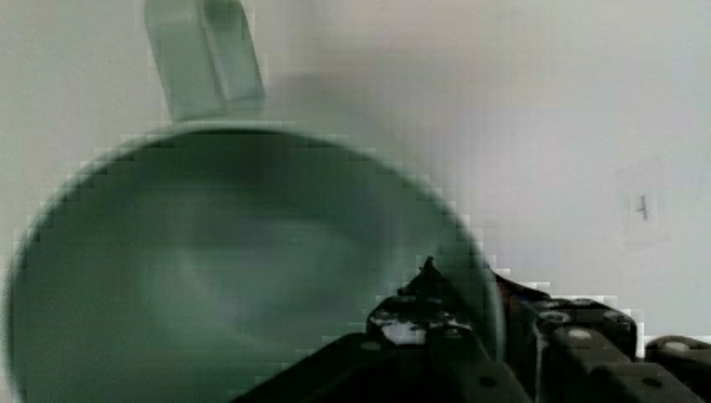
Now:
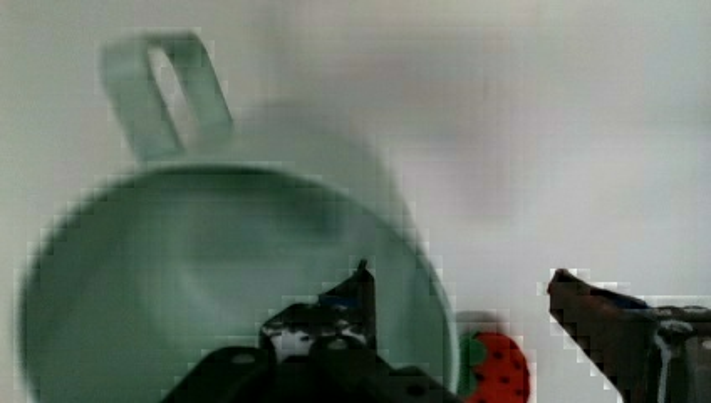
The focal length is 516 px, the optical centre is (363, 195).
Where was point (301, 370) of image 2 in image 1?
on the gripper
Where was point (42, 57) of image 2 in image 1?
out of view
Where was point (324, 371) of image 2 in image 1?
on the gripper
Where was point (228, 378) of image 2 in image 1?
on the gripper
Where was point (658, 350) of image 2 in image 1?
on the gripper
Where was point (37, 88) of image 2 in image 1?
out of view
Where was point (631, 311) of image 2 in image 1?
on the gripper
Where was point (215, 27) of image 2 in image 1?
out of view
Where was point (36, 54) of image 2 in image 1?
out of view
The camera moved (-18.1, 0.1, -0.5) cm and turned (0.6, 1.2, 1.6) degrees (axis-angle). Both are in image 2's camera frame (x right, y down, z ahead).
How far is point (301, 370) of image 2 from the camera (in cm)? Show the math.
In image 1: it moves with the camera, so can't triangulate
Estimated depth ≈ 10.7 cm
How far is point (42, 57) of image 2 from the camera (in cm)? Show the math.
In image 1: out of view, so can't triangulate
Estimated depth ≈ 22.1 cm
